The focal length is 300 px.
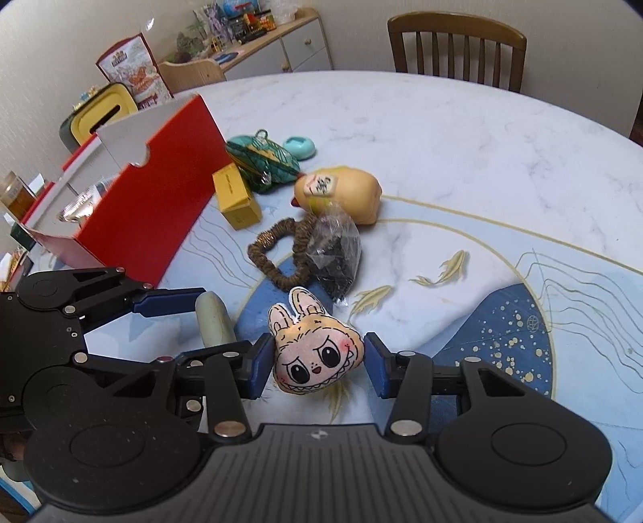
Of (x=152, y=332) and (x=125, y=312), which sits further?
(x=152, y=332)

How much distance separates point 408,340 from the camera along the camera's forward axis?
196 mm

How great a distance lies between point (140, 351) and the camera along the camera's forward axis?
0.788 feet

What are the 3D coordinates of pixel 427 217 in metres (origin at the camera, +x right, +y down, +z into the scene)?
(0.095, -0.043, 0.248)

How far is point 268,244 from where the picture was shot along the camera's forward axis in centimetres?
26.4

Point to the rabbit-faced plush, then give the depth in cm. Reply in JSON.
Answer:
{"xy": [318, 354], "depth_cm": 13.4}

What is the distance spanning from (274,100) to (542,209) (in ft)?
1.422

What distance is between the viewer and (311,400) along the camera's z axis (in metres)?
0.188

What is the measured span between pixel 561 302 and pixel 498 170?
15.3 cm

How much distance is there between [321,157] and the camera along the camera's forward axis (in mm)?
329

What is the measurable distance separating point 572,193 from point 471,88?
24.5 centimetres

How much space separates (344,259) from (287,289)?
0.054 meters

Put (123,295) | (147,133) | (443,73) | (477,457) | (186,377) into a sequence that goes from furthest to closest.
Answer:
(443,73) → (147,133) → (123,295) → (186,377) → (477,457)

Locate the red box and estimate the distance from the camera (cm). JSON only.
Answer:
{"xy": [161, 201], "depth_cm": 26.6}

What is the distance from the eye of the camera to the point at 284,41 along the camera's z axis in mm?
760

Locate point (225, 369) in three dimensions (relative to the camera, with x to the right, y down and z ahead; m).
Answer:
(-0.028, 0.030, 0.084)

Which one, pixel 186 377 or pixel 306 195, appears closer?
pixel 186 377

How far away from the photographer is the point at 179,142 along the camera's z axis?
10.66 inches

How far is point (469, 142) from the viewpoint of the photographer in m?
0.292
